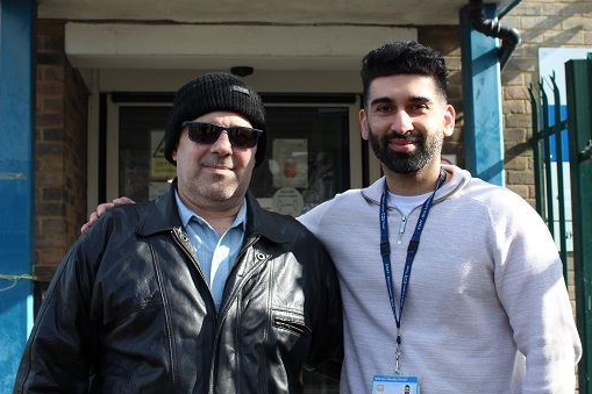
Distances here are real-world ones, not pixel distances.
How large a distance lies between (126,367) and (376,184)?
0.98 m

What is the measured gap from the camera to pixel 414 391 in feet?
7.30

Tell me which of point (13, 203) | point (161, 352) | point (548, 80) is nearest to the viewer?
point (161, 352)

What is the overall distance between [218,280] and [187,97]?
585 mm

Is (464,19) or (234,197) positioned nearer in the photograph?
(234,197)

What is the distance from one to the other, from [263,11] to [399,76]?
2.65m

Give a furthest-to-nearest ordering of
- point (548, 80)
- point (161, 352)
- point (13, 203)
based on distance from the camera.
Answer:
point (548, 80), point (13, 203), point (161, 352)

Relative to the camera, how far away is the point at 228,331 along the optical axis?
2.23 m

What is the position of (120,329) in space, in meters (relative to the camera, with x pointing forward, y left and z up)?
(2.25, 0.48, -0.36)

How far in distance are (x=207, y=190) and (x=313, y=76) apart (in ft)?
12.8

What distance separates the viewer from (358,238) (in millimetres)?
2517

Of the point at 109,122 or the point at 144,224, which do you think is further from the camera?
the point at 109,122

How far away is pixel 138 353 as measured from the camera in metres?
2.21

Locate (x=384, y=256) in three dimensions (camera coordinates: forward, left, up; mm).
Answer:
(2401, -263, -176)

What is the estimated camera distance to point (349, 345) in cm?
247

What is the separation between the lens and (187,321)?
222 centimetres

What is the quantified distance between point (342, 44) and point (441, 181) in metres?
2.80

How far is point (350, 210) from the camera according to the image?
262 centimetres

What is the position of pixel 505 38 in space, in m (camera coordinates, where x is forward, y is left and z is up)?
(4.70, -1.23, 0.93)

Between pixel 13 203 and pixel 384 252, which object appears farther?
pixel 13 203

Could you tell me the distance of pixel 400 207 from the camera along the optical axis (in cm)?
247

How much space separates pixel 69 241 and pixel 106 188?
1025 mm

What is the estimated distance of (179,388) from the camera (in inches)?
85.2
